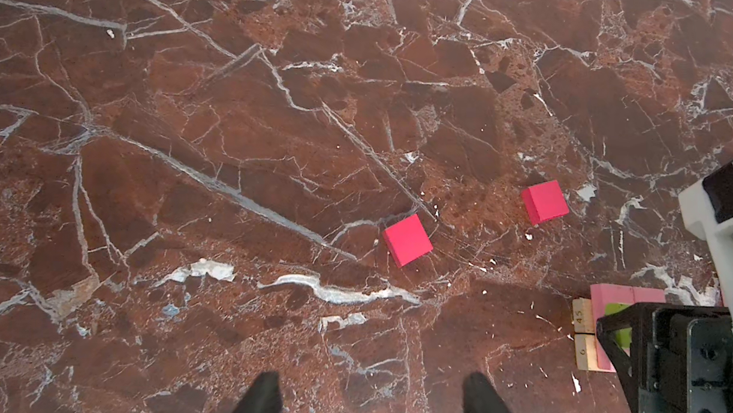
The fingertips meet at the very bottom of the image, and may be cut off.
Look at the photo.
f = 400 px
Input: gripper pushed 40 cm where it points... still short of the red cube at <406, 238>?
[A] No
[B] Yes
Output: [A]
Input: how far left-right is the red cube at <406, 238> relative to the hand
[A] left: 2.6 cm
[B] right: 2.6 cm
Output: [B]
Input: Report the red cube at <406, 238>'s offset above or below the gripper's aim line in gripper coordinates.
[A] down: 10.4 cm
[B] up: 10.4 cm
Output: [A]
